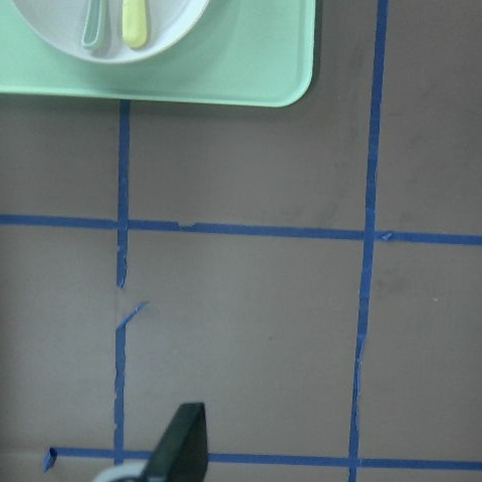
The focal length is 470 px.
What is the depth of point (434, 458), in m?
0.496
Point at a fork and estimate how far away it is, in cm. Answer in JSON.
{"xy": [135, 25], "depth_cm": 42.9}
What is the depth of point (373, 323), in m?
0.476
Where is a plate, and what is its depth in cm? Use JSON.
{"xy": [173, 19], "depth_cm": 43.5}
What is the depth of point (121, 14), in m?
0.434
